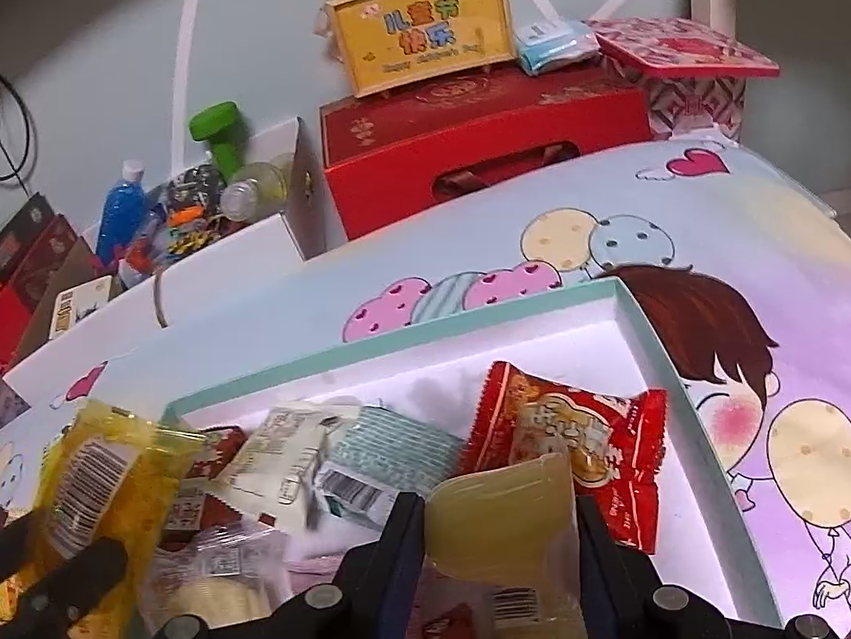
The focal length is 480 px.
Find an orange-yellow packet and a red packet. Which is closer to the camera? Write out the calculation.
Orange-yellow packet: pixel (114, 472), depth ≈ 13.2 cm
Red packet: pixel (615, 440), depth ≈ 17.7 cm
Compare the depths: 13.2 < 17.7
Answer: orange-yellow packet
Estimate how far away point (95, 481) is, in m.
0.126
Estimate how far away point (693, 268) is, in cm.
27.7
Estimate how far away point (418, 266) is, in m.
0.342
